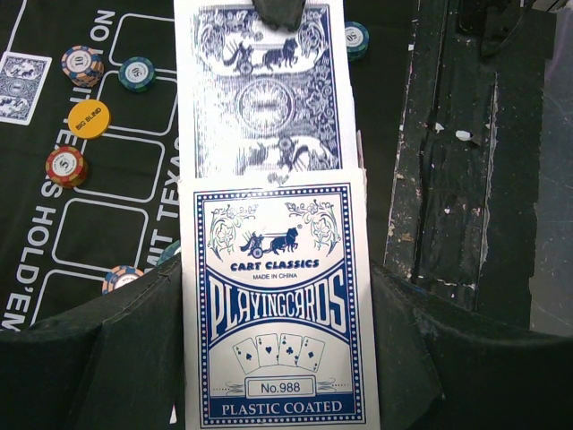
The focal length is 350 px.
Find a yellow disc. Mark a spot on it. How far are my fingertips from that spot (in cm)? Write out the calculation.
Where the fingertips would meet: pixel (275, 260), depth ≈ 14.9 cm
Yellow disc: pixel (88, 118), depth ≈ 39.6 cm
Forward = object depth − fingertip depth = 39.6 − 14.9 = 24.7 cm
Right of the fingertips ≈ -21.7 cm
Down from the fingertips ≈ -13.1 cm
Distance = √(forward² + right² + down²) = √(24.7² + (-21.7)² + (-13.1)²) = 35.4 cm
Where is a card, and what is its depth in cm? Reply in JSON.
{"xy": [22, 71], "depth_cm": 41.1}
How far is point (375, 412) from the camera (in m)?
0.029
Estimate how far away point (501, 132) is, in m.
0.393
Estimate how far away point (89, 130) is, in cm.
39.3
